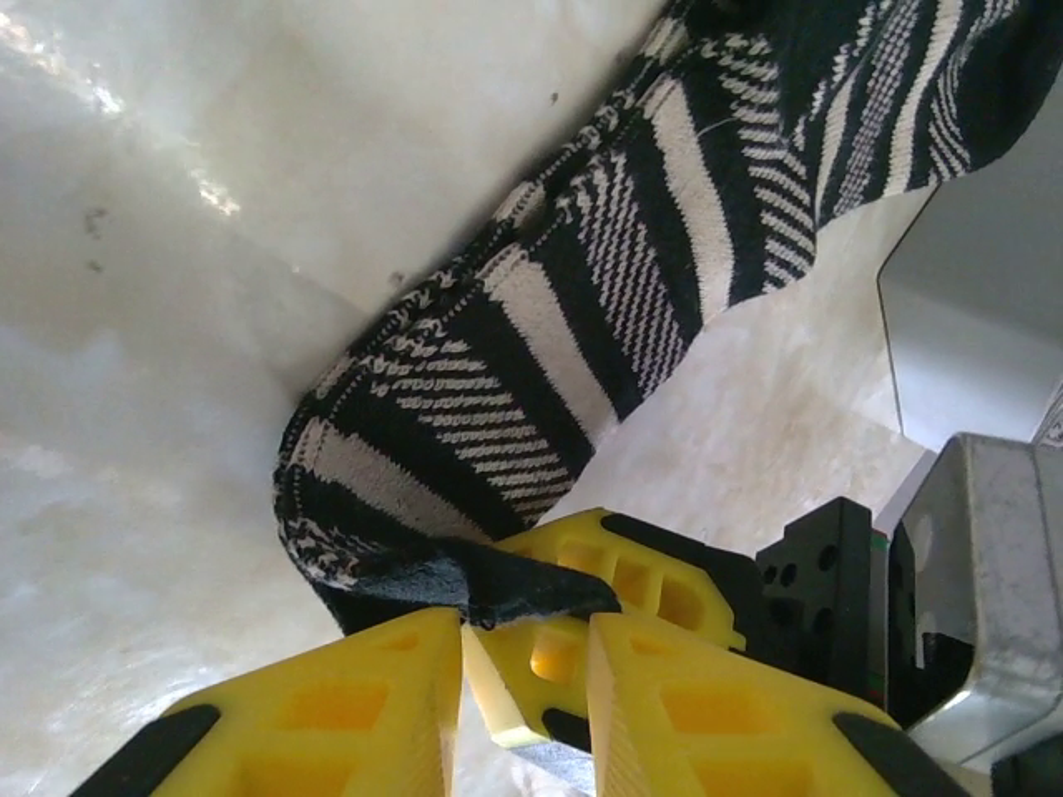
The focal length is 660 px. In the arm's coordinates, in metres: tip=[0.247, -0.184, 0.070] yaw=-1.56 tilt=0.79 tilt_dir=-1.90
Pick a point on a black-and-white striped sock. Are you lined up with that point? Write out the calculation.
Black-and-white striped sock: pixel (548, 332)
Where the gripper would land if lowered vertically: (348, 469)
Error right in the picture ≈ 0.049 m
Error up in the picture ≈ 0.009 m
Picture right, in the arm's axes = (cos(yaw), sin(yaw)) = (cos(-1.56), sin(-1.56)) = (0.011, -1.000)
Picture up, in the arm's axes = (-sin(yaw), cos(yaw)) = (1.000, 0.011)
Move = error right × picture right + error up × picture up = 0.049 × (0.011, -1.000) + 0.009 × (1.000, 0.011) = (0.010, -0.049) m
New position = tip + move = (0.247, -0.184) + (0.010, -0.049) = (0.257, -0.233) m
Distance to move = √(0.010² + (-0.049)²) = 0.050 m
Lined up (within 0.02 m)? 0.050 ≥ 0.02, so no
